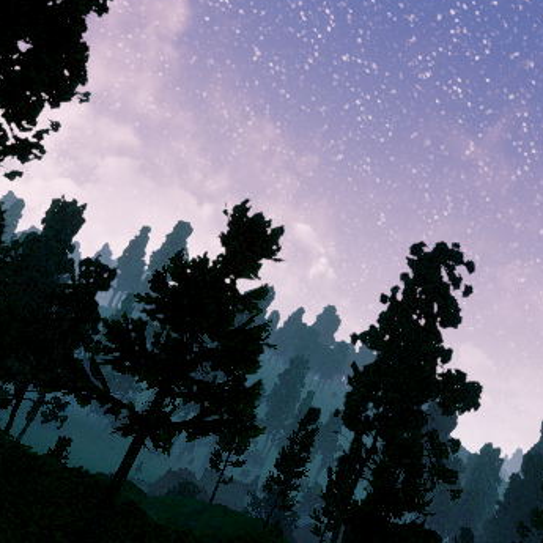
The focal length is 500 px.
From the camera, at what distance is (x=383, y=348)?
182 feet

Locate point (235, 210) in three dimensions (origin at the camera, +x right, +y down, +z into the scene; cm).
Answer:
(-119, -217, 1767)

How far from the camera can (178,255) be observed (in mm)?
17663

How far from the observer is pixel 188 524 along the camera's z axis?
213ft

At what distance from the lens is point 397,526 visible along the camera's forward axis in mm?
19034

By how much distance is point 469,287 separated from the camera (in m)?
59.7

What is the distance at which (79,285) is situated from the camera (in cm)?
5280

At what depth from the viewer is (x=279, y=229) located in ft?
55.0

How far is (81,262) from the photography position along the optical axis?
53674 mm

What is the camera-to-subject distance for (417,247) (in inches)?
2388
